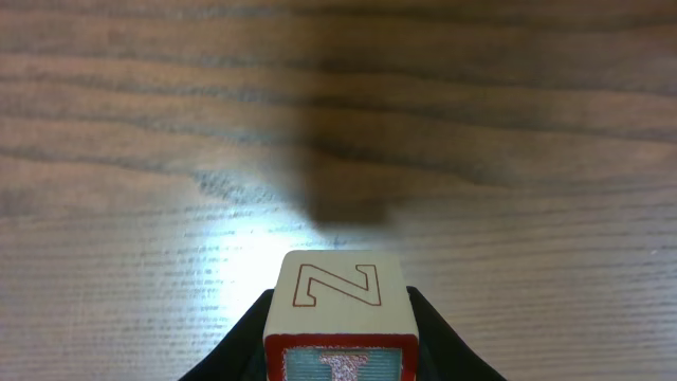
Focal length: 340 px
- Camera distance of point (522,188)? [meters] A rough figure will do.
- around 0.12 m
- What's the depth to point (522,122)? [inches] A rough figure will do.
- around 5 in
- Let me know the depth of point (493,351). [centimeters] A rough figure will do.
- around 14 cm
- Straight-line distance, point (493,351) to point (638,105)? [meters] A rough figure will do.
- around 0.11 m
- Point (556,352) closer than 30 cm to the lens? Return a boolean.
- true
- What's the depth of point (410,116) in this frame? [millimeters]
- around 116 mm
